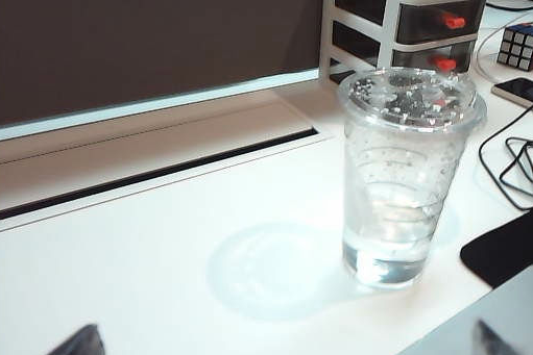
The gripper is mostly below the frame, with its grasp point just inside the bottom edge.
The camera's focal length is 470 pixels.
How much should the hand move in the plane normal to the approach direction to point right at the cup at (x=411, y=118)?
right: 0.054 meters, down: 0.038 meters
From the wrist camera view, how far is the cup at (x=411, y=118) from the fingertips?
0.198 meters
